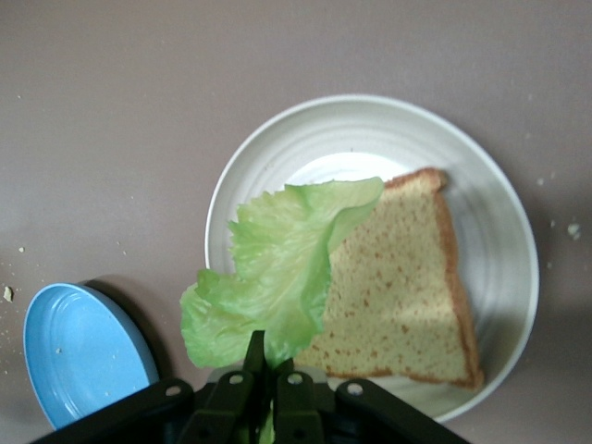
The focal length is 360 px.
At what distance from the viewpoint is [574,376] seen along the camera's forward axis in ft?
0.61

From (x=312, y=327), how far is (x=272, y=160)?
11.8 centimetres

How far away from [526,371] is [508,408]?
0.03 metres

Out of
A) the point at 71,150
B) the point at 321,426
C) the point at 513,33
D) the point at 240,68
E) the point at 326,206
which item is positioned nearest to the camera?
the point at 321,426

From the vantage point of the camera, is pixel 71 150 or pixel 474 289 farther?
pixel 71 150

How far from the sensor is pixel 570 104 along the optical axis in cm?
17.1

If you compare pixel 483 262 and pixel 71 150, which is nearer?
pixel 483 262

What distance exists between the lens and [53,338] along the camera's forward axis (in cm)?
39.7

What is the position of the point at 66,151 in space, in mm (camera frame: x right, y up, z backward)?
(-231, 72, -354)

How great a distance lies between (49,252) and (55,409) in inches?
7.09

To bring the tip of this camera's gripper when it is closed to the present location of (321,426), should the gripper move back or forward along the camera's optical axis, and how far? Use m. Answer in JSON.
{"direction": "back", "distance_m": 0.074}

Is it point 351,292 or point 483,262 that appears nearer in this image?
point 483,262

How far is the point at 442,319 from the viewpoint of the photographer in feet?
0.61

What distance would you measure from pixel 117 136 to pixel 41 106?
117 mm

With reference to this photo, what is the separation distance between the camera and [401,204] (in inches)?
7.46

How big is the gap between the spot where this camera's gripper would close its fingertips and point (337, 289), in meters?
0.07

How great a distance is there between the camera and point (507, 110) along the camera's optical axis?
18.3cm

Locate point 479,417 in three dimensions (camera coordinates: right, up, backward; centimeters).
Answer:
(10.8, -11.6, -21.2)

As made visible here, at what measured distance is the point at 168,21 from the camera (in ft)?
0.89

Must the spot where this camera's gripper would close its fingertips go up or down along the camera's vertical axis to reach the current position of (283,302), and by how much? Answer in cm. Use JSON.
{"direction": "up", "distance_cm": 2.4}

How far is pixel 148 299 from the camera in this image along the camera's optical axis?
1.081 ft

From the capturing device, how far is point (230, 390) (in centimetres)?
11.1

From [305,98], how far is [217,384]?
0.18 meters

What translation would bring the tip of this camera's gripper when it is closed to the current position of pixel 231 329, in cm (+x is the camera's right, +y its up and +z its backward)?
(-2.0, 1.1, -0.2)

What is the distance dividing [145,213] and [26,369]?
1.080 feet

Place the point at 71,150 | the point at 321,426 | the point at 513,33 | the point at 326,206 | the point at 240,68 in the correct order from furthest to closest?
the point at 71,150
the point at 240,68
the point at 513,33
the point at 326,206
the point at 321,426

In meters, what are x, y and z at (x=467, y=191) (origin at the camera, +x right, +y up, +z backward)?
(0.087, 0.017, -0.184)
